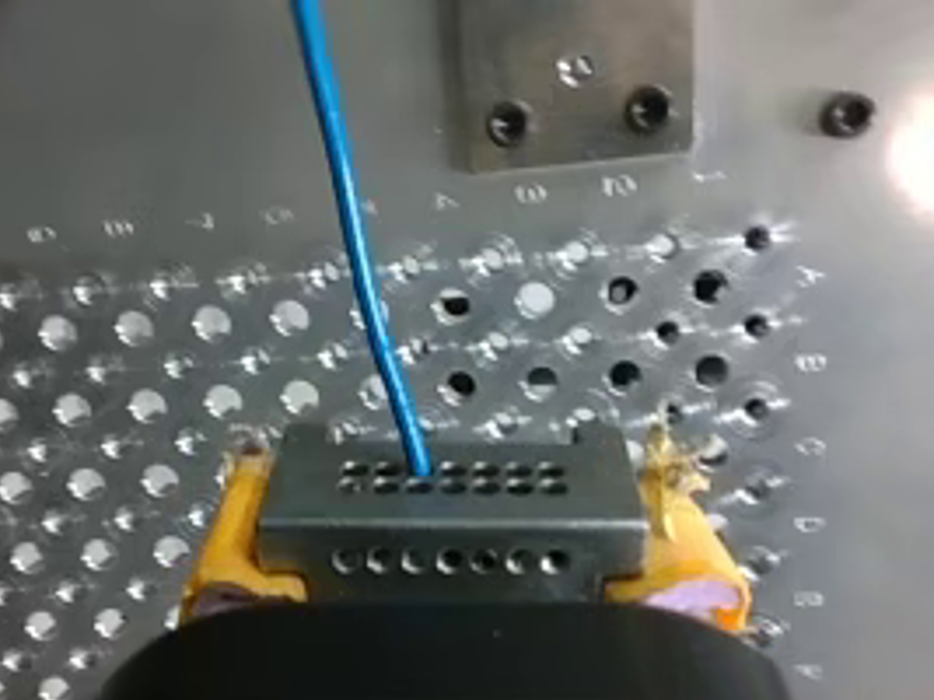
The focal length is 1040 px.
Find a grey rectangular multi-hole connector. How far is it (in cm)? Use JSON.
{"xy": [519, 526], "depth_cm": 11.4}
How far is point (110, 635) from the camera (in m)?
0.29
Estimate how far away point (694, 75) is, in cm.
23.1
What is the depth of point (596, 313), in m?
0.25
